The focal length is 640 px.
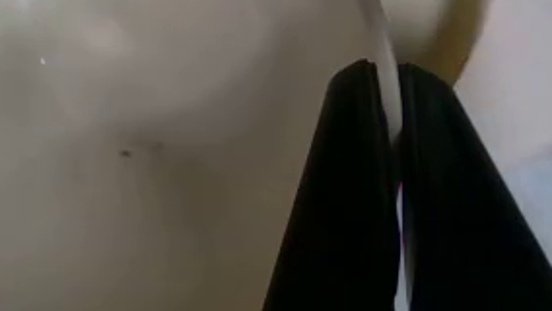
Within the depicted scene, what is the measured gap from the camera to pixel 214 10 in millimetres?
176

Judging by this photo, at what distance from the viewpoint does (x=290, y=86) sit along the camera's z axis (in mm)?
169

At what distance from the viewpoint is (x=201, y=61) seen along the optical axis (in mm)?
182

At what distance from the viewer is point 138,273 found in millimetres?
185

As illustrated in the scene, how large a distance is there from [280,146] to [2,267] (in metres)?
0.084

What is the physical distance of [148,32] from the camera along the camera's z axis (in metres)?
0.184

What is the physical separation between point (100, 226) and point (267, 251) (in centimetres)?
5.3

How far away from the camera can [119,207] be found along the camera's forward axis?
0.193 m

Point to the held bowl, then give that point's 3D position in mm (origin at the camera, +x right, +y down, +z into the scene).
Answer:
[14, 45], at (-77, -33, 194)

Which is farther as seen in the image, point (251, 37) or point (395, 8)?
point (395, 8)

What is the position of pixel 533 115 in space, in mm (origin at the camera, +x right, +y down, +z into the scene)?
(91, -14, 214)

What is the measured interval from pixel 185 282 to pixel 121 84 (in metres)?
0.060

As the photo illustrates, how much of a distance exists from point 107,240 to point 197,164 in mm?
33

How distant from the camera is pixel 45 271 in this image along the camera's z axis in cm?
18.7

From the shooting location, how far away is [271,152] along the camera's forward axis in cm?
17.5

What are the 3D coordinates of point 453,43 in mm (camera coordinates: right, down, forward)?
(66, -41, 227)
